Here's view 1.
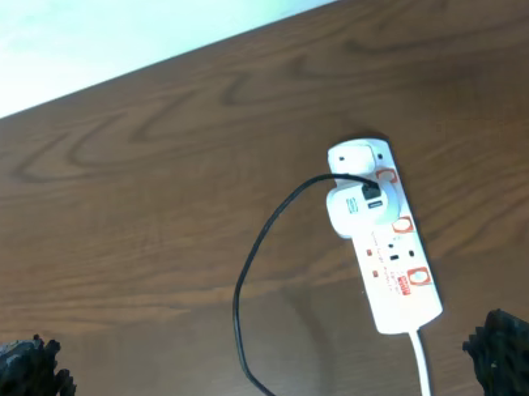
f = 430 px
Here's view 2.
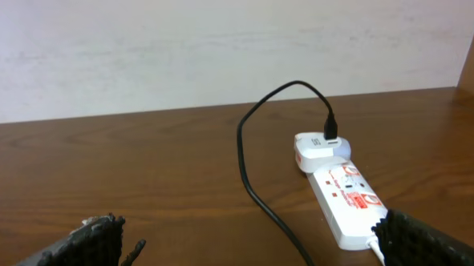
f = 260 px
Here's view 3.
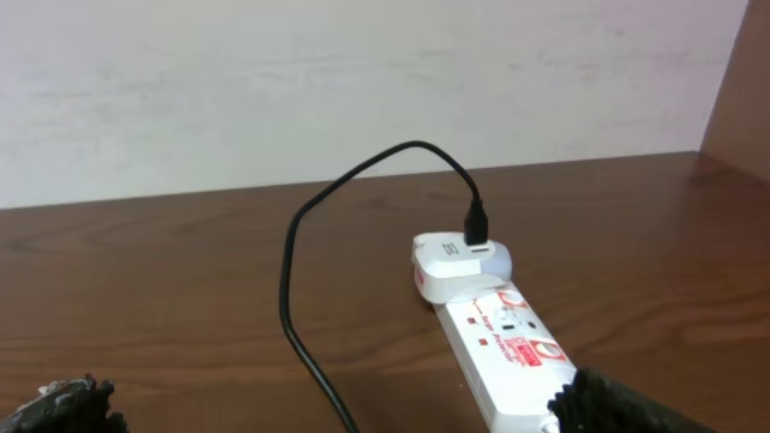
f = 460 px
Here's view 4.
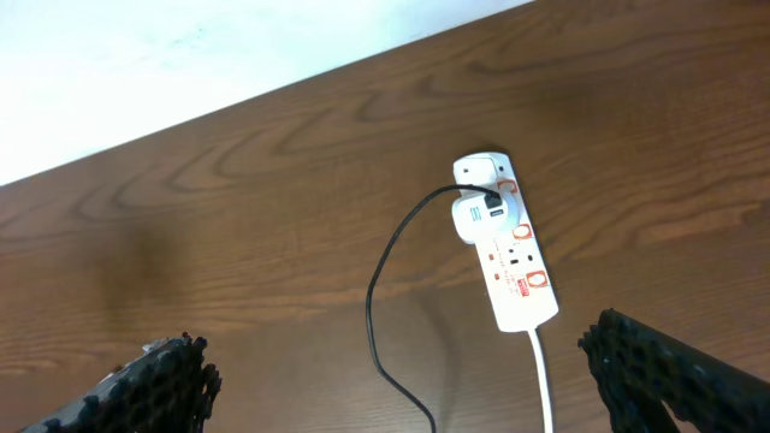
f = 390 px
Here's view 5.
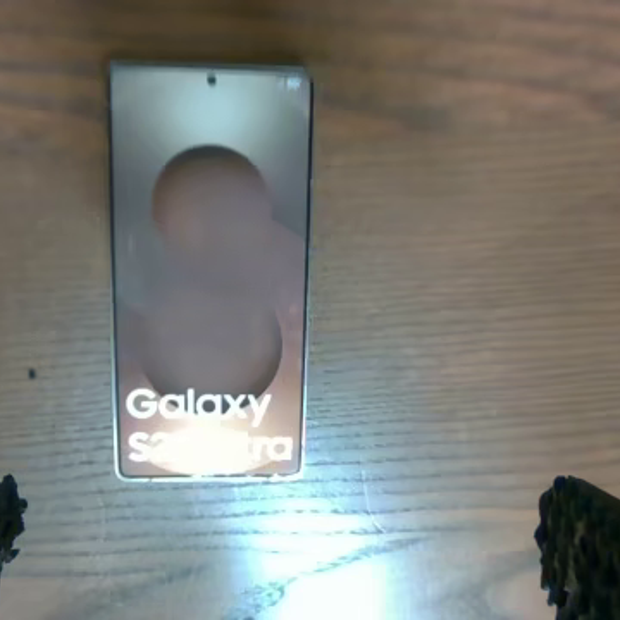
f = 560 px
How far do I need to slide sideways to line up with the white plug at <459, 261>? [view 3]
right by 9.8 centimeters

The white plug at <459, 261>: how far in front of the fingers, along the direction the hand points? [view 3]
about 23.5 centimeters

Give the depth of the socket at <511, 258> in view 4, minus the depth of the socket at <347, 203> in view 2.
13.5 centimeters

